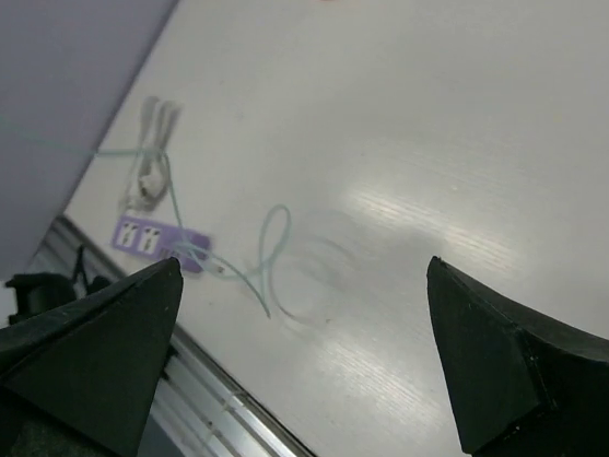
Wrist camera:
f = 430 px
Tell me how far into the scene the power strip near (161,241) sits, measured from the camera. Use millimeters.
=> Roughly 555 millimeters from the viewpoint.
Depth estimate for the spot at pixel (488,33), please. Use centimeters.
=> 42.2 centimeters.
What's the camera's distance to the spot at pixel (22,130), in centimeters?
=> 67.4 centimeters or so.
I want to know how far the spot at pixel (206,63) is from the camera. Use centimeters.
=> Roughly 65.9 centimeters from the viewpoint.
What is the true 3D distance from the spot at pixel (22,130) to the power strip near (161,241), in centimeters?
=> Somewhere around 33.1 centimeters.
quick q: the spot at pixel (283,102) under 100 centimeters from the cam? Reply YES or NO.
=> YES
